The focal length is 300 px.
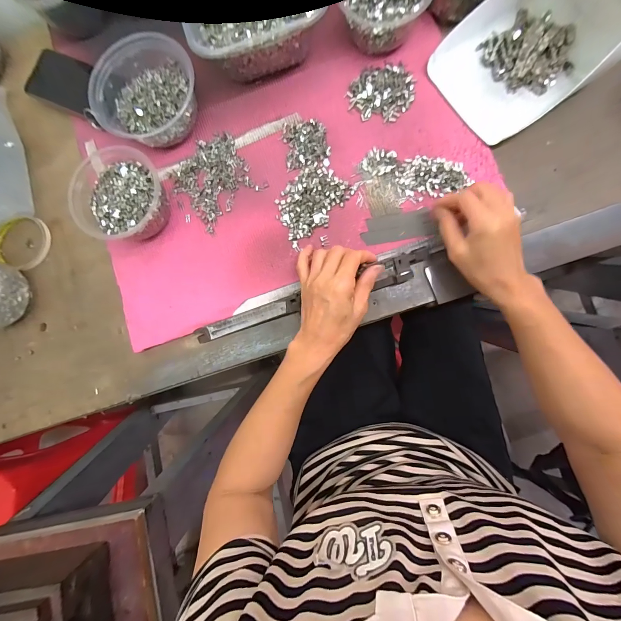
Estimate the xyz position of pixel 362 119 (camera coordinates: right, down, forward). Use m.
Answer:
(0.070, -0.253, 0.397)

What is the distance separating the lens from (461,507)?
0.881 ft

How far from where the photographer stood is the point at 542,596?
0.186 metres

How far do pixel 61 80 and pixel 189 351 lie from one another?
522 millimetres

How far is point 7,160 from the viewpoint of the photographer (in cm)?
44.0

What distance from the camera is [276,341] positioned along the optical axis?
0.401m

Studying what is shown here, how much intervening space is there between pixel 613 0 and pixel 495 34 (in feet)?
0.372

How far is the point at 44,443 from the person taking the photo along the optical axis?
103.9cm

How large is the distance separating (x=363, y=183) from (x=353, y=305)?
0.557ft

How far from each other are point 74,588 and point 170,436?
771 mm

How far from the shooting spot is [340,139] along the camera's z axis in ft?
1.304

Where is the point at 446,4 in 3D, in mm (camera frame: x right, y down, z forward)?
(172, -387, 377)

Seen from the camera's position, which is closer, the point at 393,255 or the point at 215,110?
the point at 393,255

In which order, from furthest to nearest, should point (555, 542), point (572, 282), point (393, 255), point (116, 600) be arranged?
point (572, 282) > point (116, 600) > point (393, 255) > point (555, 542)

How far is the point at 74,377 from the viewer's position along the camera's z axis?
416 millimetres

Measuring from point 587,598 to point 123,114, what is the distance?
64.9 cm

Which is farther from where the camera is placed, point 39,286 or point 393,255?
point 39,286

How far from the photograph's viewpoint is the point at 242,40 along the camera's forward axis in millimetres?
361

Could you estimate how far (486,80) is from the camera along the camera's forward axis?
38.6 cm

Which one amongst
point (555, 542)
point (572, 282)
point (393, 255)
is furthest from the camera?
point (572, 282)

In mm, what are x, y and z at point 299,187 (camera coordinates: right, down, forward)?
(-15, -160, 388)

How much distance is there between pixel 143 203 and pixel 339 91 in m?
0.296
